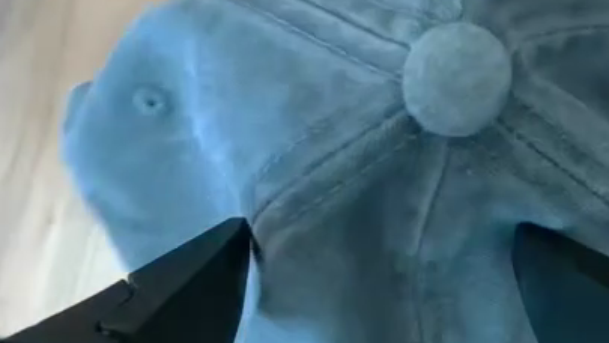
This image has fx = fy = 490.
The button at (459, 78) sits 9.2 centimetres from the camera.
The distance between the lens and the spot at pixel (181, 81) is 11.2 centimetres.
Relative to the camera, the spot at pixel (140, 42) sits at a depth of 11.3 centimetres.
The camera depth at the spot at pixel (0, 197) is 16.4 centimetres.
Along the camera's viewing axis, the spot at pixel (412, 306) is 10.6 centimetres out.
